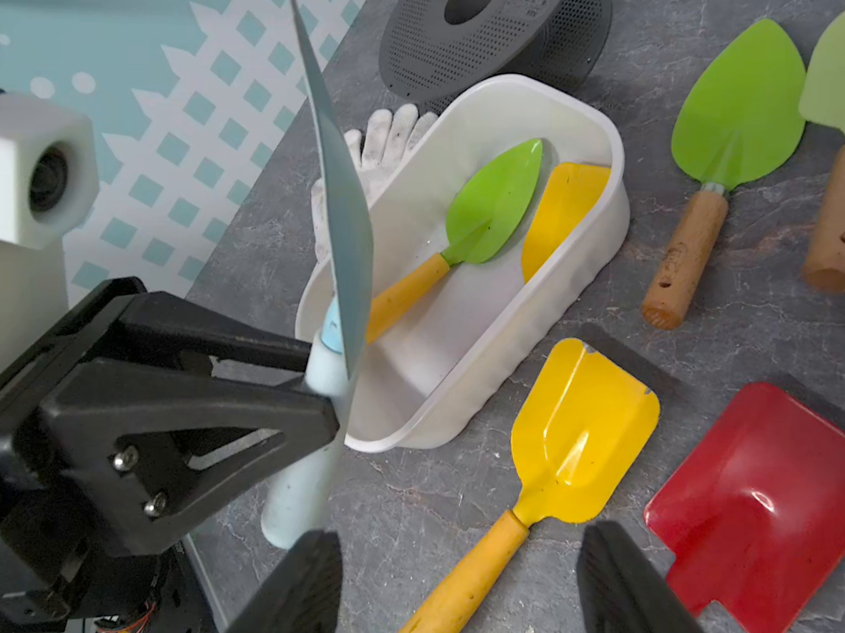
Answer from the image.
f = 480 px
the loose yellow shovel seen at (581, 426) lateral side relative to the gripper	right
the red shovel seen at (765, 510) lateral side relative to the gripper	right
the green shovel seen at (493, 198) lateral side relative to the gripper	right
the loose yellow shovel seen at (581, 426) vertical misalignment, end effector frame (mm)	98 down
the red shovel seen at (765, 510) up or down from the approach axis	down
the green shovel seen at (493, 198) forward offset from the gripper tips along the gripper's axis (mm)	309
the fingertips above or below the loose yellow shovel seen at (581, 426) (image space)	below
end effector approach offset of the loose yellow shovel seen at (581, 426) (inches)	6
